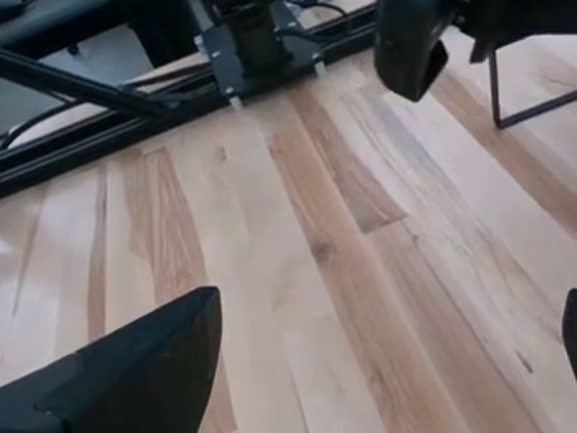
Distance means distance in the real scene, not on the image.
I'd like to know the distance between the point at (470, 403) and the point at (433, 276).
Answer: 102 mm.
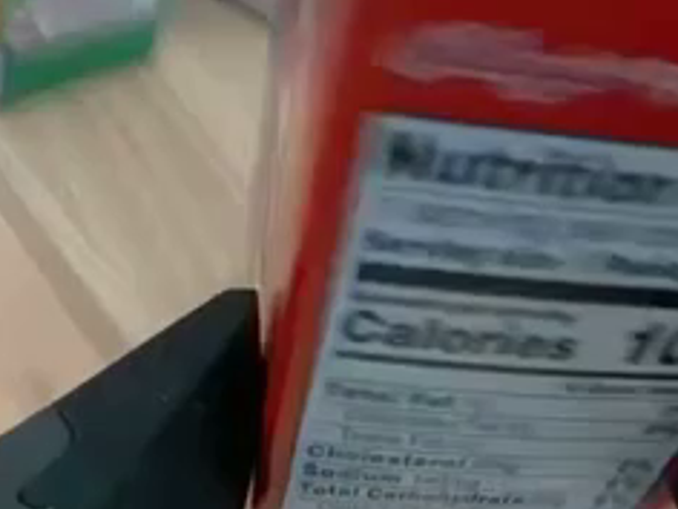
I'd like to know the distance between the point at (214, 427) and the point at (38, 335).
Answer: 269 mm.
